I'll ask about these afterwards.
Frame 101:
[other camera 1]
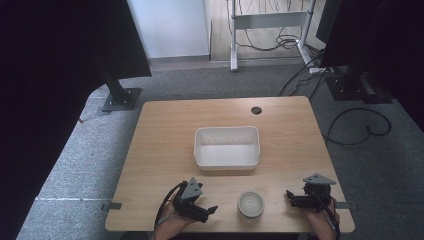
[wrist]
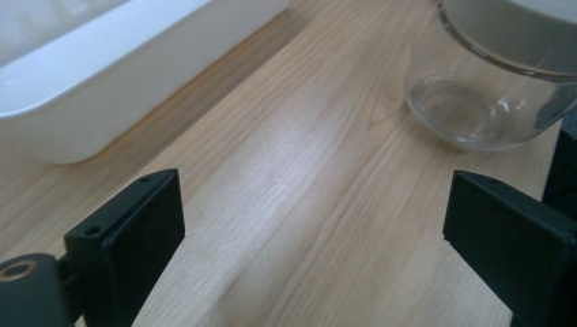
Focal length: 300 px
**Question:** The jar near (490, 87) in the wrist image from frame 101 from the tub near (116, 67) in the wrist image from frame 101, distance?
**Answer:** ~17.4 cm.

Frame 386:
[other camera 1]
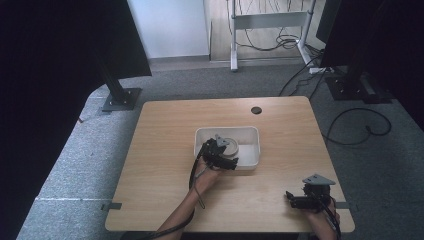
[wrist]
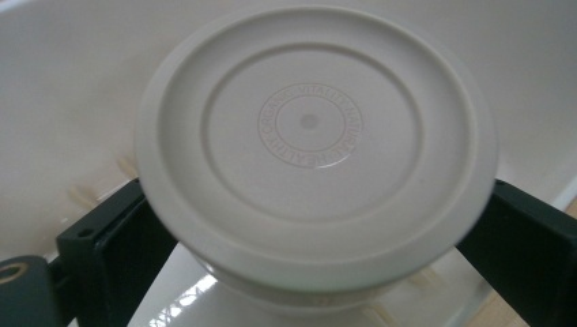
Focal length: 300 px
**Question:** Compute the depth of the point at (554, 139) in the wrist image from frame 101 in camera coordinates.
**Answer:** ~18.4 cm.

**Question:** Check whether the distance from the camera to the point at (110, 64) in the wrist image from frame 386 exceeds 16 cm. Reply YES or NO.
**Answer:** NO.

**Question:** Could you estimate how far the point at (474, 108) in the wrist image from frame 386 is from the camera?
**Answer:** ~6.4 cm.

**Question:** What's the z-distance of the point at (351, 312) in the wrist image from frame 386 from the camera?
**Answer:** ~12.8 cm.

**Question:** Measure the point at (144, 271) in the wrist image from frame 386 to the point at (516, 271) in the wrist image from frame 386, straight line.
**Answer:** ~9.1 cm.

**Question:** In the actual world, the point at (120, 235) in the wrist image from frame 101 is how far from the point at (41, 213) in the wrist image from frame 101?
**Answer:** ~12.7 cm.

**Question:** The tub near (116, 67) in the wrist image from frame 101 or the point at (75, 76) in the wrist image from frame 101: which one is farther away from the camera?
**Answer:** The point at (75, 76) in the wrist image from frame 101.

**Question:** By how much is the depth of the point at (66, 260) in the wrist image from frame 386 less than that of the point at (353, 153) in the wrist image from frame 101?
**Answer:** 11.7 cm.

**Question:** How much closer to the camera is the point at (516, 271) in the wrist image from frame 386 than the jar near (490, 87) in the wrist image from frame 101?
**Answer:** 6.4 cm.

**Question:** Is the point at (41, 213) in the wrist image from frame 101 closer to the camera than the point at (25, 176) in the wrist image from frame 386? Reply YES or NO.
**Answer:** NO.

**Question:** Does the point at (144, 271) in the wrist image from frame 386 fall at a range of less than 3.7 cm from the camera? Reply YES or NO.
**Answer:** NO.

